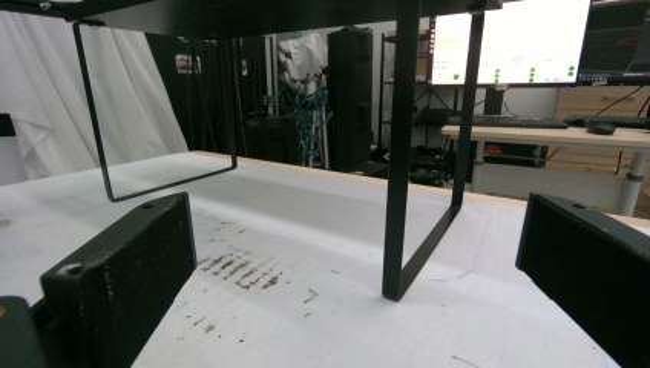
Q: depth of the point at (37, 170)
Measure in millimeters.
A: 816 mm
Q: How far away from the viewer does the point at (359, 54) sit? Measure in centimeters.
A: 232.1 cm
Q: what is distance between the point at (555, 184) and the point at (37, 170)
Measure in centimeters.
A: 185.1 cm
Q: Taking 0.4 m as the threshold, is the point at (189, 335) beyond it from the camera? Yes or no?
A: No
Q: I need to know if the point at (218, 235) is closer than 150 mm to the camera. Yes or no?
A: No
